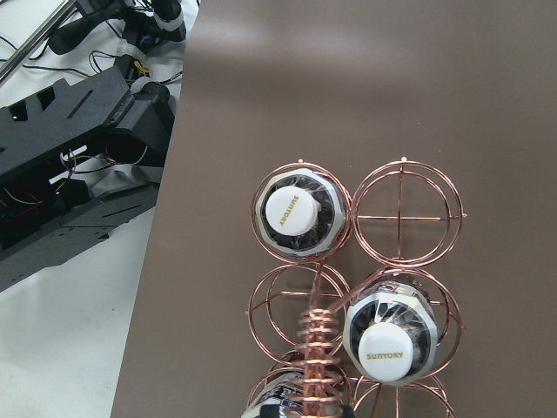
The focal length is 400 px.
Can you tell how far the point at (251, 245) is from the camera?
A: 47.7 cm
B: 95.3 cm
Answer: A
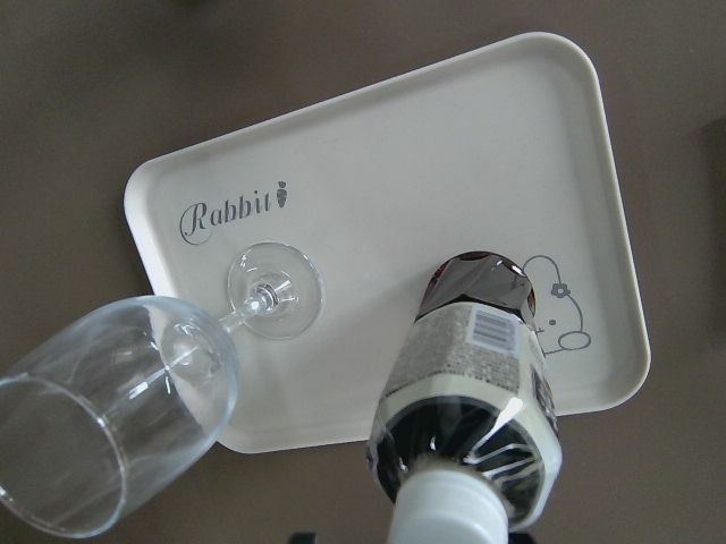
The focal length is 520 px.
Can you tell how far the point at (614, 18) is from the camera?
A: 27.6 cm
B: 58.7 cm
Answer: A
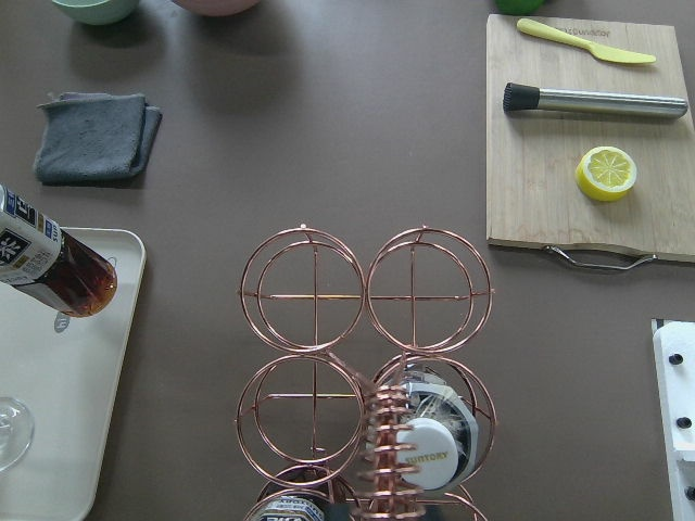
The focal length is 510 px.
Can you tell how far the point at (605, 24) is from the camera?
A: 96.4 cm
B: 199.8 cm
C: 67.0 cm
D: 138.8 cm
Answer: C
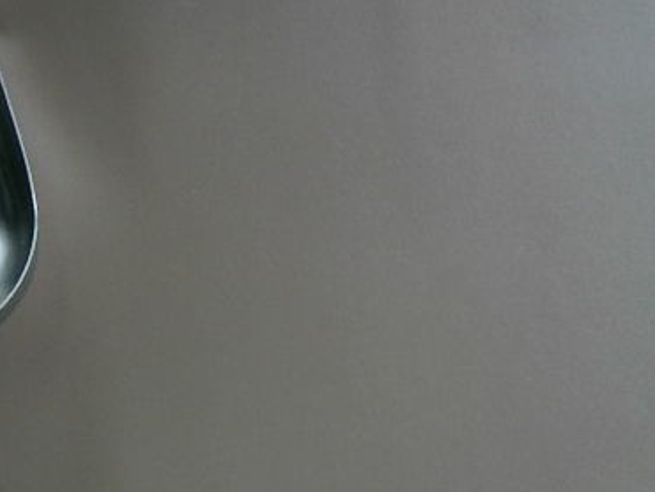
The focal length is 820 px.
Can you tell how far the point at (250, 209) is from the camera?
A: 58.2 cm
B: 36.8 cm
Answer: B
